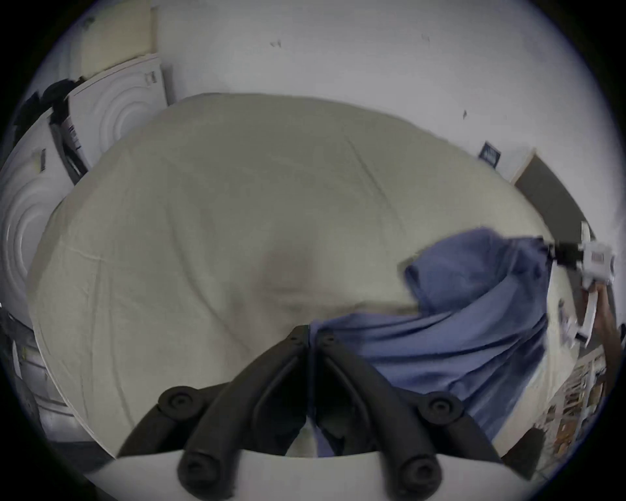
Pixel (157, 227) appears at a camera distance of 6.7 inches.
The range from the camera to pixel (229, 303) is 5.7 inches.
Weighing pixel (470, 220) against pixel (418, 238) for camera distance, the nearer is pixel (418, 238).
